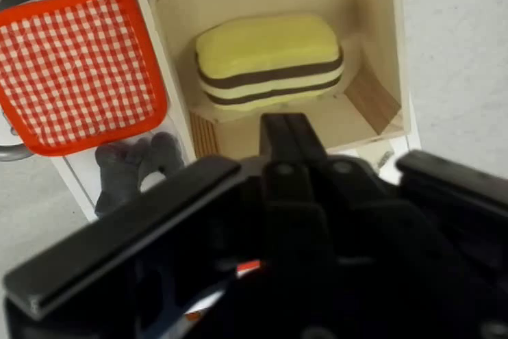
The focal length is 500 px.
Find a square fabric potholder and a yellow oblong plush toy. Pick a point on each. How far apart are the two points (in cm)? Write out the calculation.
Square fabric potholder: pixel (70, 70), depth: about 32.6 cm
Yellow oblong plush toy: pixel (268, 44), depth: about 29.4 cm
Difference across the image: about 12.5 cm
Depth difference = 32.6 - 29.4 = 3.2 cm
Distance = sqrt(difference across the image^2 + depth difference^2) = sqrt(12.5^2 + 3.2^2) = 12.9 cm
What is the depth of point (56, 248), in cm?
9.8
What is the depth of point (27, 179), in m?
1.350
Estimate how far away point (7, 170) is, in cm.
133.5
